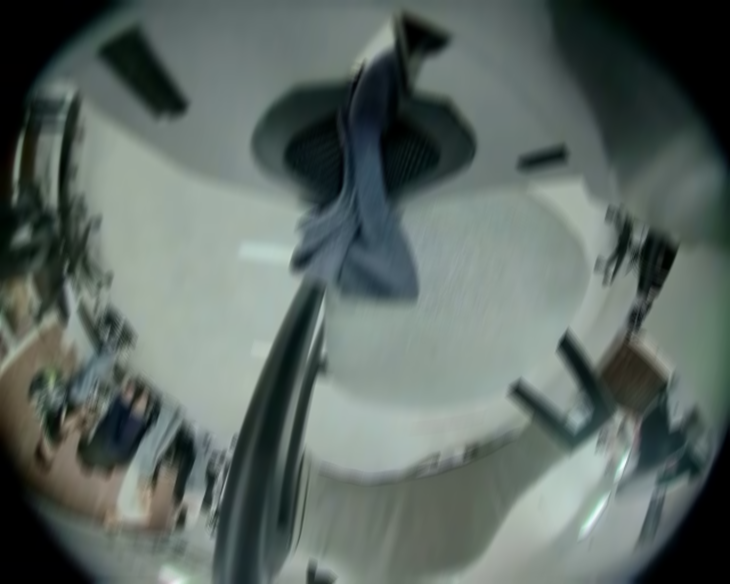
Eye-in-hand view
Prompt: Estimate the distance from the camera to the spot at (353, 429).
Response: 120 centimeters.

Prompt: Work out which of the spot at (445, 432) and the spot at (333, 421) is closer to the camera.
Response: The spot at (333, 421).

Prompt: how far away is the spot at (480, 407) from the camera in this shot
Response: 126 centimeters.

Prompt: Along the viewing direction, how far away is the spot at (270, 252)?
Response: 67 centimeters.

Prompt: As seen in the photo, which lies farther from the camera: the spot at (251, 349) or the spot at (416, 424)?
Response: The spot at (416, 424).

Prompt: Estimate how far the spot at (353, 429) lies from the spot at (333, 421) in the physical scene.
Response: 22 centimeters.

